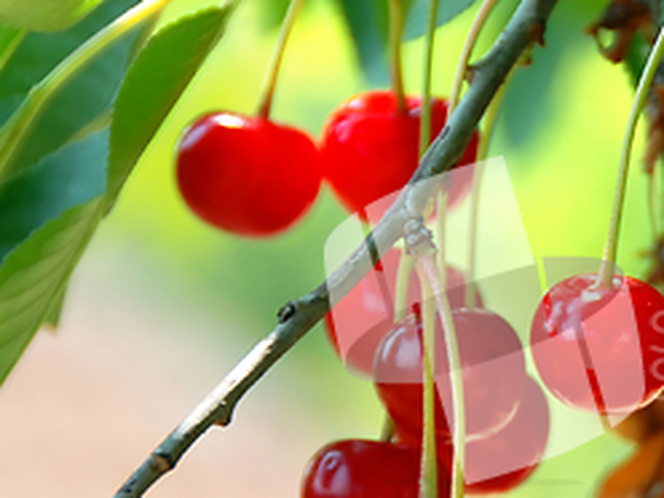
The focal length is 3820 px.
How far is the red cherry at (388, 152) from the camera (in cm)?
51.0
